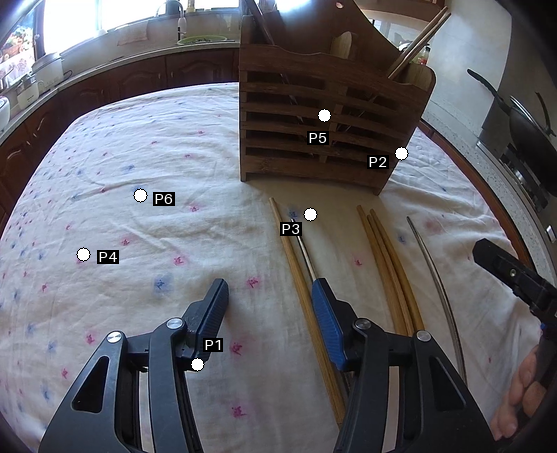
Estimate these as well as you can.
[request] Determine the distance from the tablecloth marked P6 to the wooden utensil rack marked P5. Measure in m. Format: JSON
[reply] {"value_m": 0.162}
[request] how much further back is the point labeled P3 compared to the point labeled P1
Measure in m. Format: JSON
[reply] {"value_m": 0.104}
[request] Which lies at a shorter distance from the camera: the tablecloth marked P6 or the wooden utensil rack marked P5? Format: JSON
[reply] {"value": "wooden utensil rack"}
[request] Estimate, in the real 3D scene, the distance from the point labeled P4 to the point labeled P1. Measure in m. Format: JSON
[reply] {"value_m": 0.133}
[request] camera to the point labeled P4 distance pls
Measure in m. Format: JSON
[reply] {"value_m": 0.120}
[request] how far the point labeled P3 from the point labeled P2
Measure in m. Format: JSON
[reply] {"value_m": 0.101}
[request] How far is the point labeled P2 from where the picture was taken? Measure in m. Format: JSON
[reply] {"value_m": 0.155}
